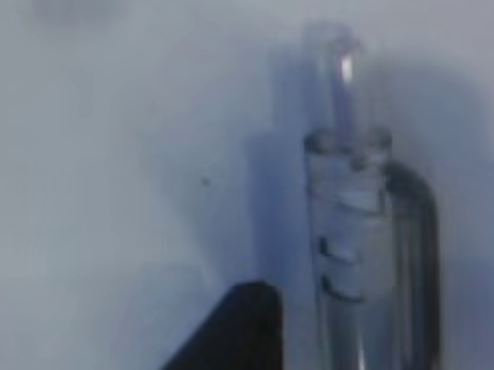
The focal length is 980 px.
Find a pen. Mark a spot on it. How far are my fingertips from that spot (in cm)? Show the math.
Where the fingertips would meet: at (411, 352), depth ≈ 12.0 cm
Pen: at (373, 211), depth ≈ 11.1 cm
Forward = object depth − fingertip depth = 11.1 − 12.0 = -0.9 cm
Right of the fingertips ≈ -0.5 cm
Down from the fingertips ≈ -1.8 cm
Distance = √(forward² + right² + down²) = √((-0.9)² + (-0.5)² + (-1.8)²) = 2.1 cm
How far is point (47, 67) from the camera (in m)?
0.116
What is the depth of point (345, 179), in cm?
11.1
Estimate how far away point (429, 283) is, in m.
0.117
